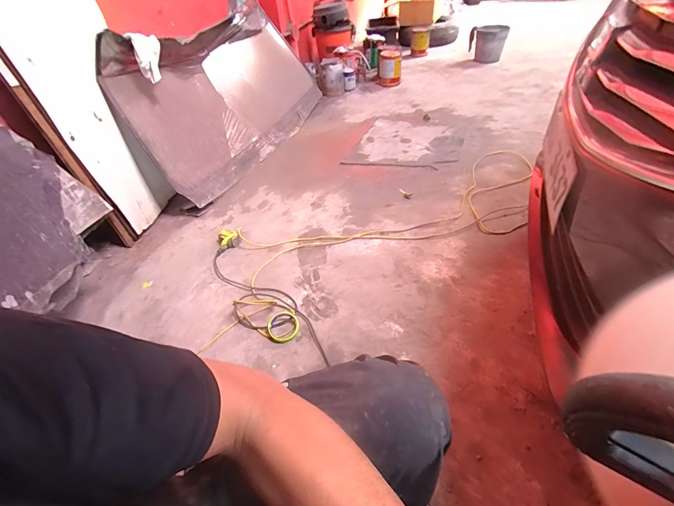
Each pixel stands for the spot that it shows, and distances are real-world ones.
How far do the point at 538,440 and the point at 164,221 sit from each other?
1.553 meters

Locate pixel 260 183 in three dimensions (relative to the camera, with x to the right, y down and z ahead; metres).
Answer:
(-0.386, -0.351, 1.627)

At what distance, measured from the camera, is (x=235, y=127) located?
5.729 feet

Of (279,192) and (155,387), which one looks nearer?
(155,387)

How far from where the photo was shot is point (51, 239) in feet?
3.215

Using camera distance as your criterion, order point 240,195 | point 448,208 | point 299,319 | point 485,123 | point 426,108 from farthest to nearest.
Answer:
point 426,108 > point 485,123 > point 240,195 > point 448,208 > point 299,319

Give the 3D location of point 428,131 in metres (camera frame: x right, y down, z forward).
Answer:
(0.545, -0.725, 1.917)

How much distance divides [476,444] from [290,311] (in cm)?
59.1

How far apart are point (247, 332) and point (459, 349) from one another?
0.618 metres

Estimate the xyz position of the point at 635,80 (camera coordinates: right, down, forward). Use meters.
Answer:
(0.458, -0.264, 0.493)

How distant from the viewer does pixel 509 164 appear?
1.552 m

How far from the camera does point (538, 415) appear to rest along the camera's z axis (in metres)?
0.734

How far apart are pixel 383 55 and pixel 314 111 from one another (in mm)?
770

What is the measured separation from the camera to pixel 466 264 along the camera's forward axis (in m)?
1.103

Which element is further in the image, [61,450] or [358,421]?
[358,421]

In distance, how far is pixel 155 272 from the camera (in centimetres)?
122.8

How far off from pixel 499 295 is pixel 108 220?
1.419m

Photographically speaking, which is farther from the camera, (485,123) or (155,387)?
(485,123)

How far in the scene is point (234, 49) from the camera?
6.051ft

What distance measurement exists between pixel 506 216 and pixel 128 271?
1.497 meters

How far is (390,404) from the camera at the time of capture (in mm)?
299

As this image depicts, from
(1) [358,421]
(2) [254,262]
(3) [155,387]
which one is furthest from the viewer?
(2) [254,262]

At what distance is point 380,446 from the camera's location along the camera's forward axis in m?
0.282
